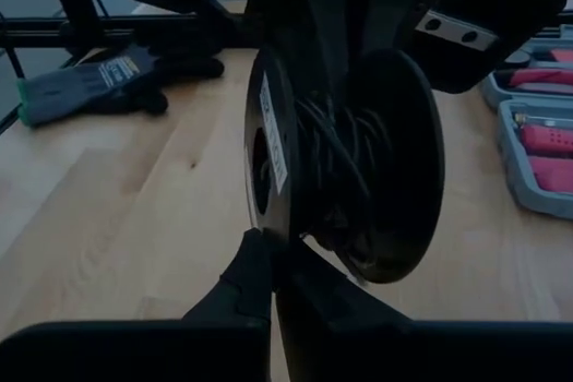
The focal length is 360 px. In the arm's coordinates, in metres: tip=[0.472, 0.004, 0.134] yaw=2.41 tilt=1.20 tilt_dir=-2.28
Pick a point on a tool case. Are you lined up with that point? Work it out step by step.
Tool case: at (539, 114)
Spot straight below the gripper: (272, 247)
Error right in the image ~ 0.249 m
Error up in the image ~ 0.206 m
Image right, in the arm's axes = (cos(yaw), sin(yaw)) = (cos(2.41), sin(2.41)) = (-0.744, 0.668)
Image up, in the arm's axes = (-sin(yaw), cos(yaw)) = (-0.668, -0.744)
Move = error right * image right + error up * image up = 0.249 * (-0.744, 0.668) + 0.206 * (-0.668, -0.744) = (-0.323, 0.013) m
Target = tip + move = (0.472, 0.004) + (-0.323, 0.013) = (0.149, 0.017) m
Distance to move = sqrt((-0.323)**2 + 0.013**2) = 0.323 m
Lined up (within 0.02 m)? 0.323 >= 0.02, so no
